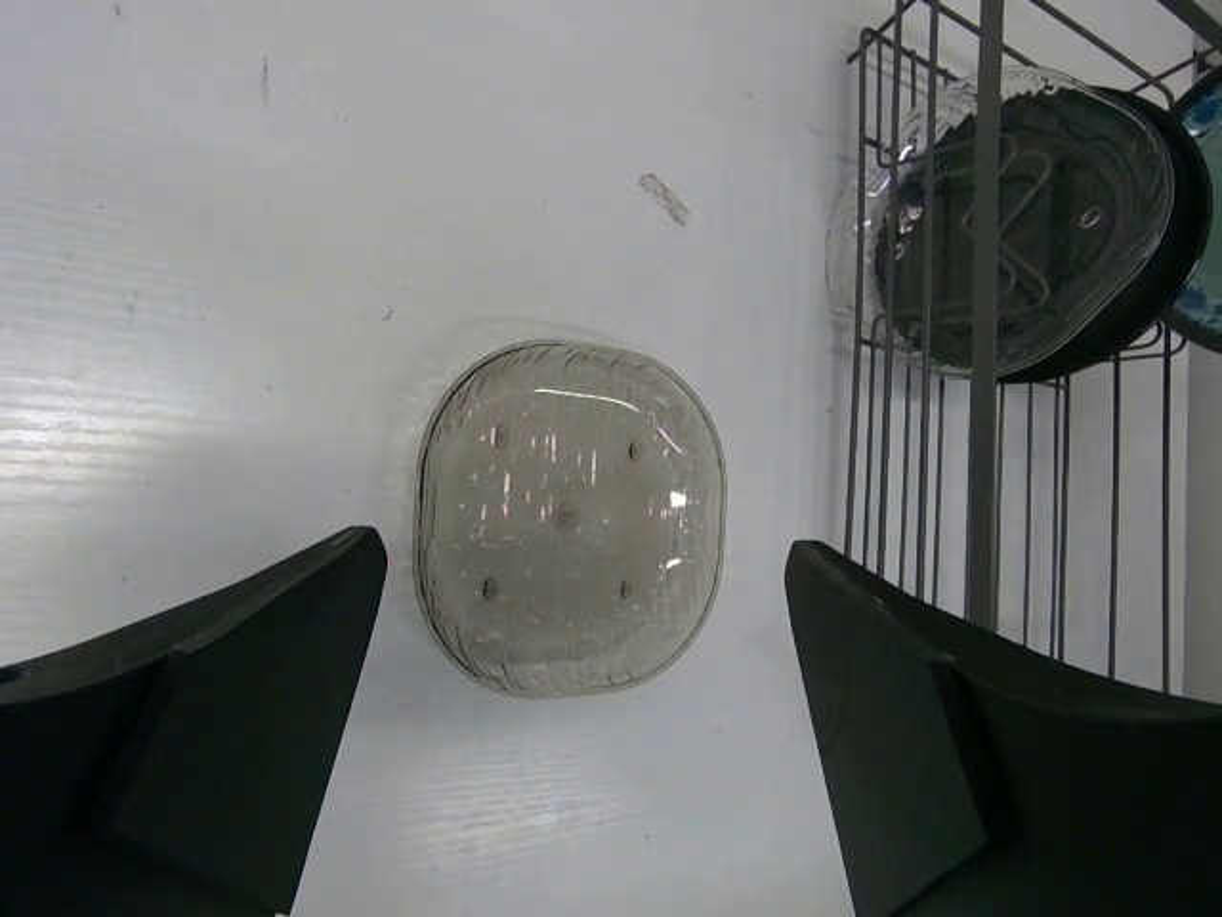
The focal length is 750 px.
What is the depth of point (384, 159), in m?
0.285
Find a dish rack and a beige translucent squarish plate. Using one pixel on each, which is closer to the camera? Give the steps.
Dish rack: at (1041, 476), depth ≈ 51.1 cm
Beige translucent squarish plate: at (569, 507), depth ≈ 32.4 cm
Comparison: 32.4 < 51.1
Closer: beige translucent squarish plate
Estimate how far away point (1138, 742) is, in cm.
5.0
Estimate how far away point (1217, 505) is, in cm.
66.7
